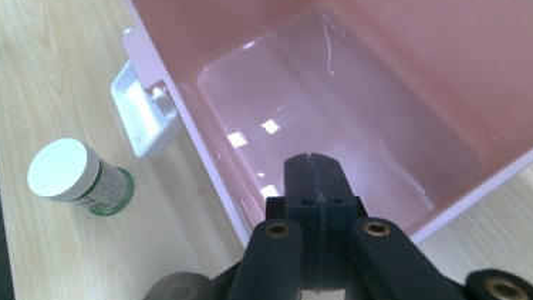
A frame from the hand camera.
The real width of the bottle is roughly 3.6 cm.
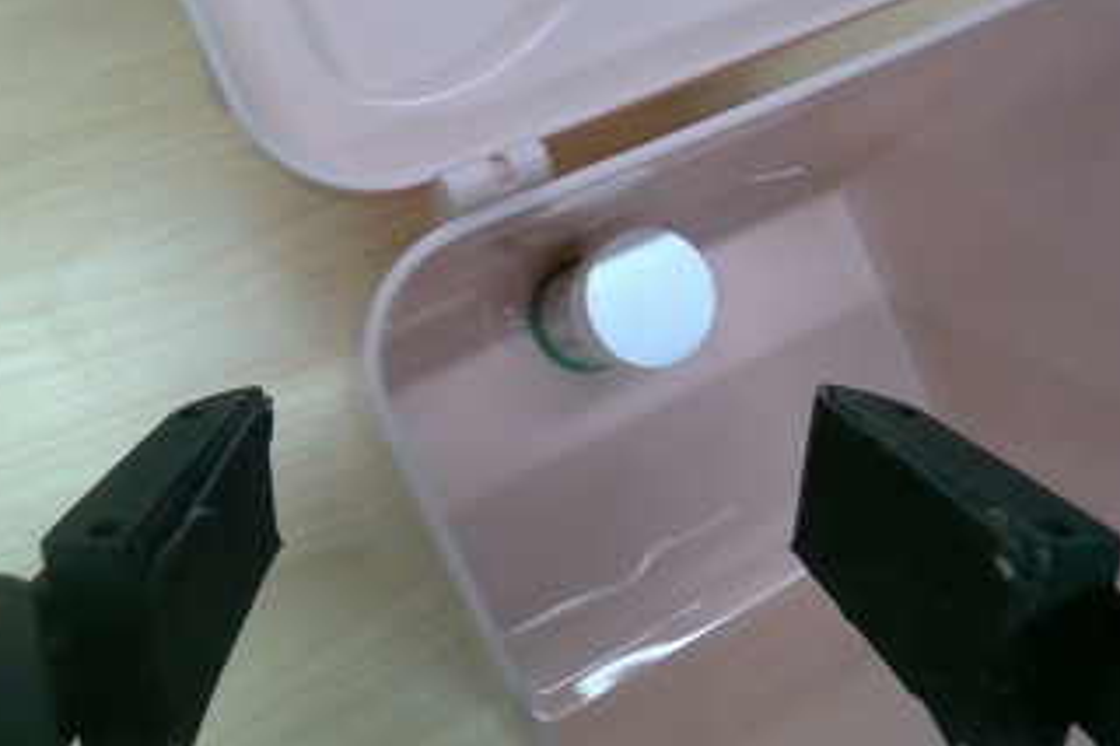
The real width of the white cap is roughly 4.2 cm.
